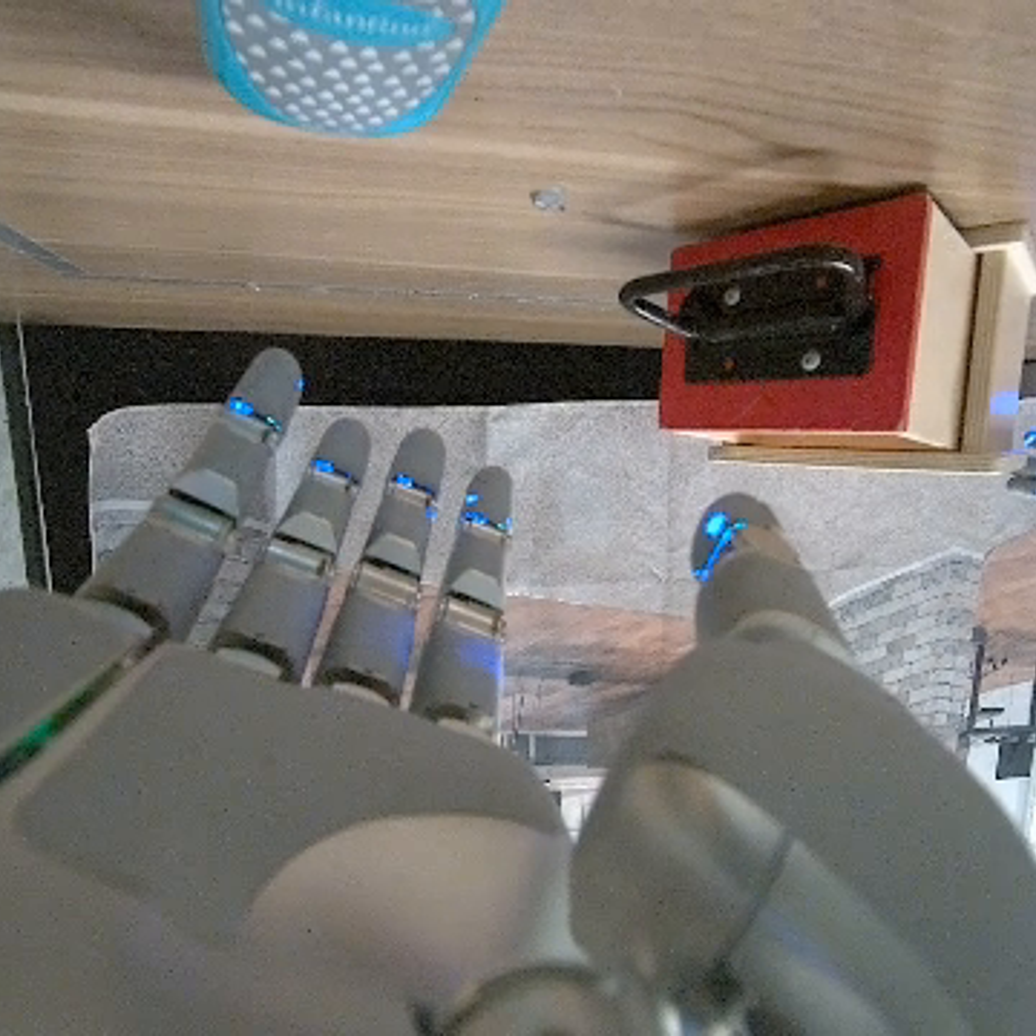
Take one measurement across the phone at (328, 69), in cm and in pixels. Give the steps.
Actual size ≈ 4.8 cm
Opposite edges: (211, 69), (464, 69)
Size in pixels = 464 − 211 = 253 px
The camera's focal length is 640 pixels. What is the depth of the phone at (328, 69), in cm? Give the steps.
Distance from the camera = focal length × actual size / size in pixels = 640 × 4.8 / 253 = 12.1 cm
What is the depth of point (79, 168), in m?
0.252
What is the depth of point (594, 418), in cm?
72.5
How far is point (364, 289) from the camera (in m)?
0.464
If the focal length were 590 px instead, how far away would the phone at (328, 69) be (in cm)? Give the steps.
Distance from the camera = focal length × actual size / size in pixels = 590 × 4.8 / 253 = 11.2 cm
